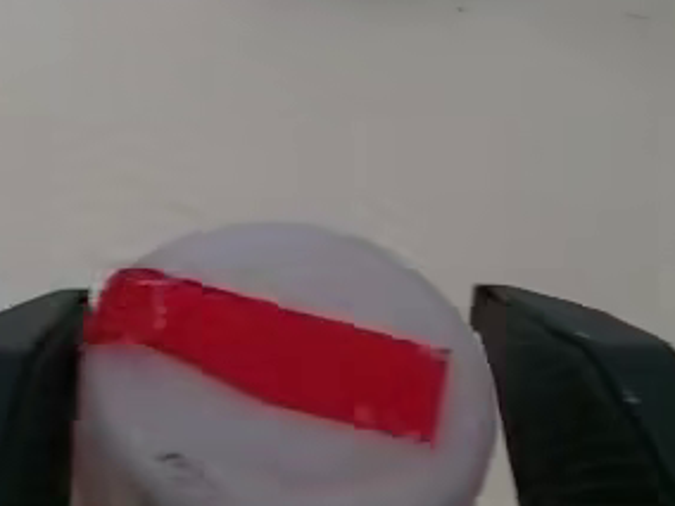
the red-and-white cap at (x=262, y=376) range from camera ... 0.086 m
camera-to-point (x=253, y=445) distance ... 0.082 m
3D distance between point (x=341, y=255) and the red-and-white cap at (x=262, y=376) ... 0.020 m
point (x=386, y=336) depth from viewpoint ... 0.092 m
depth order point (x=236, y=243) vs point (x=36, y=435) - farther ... point (x=236, y=243)
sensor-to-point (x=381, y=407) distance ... 0.086 m
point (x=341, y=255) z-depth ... 0.101 m
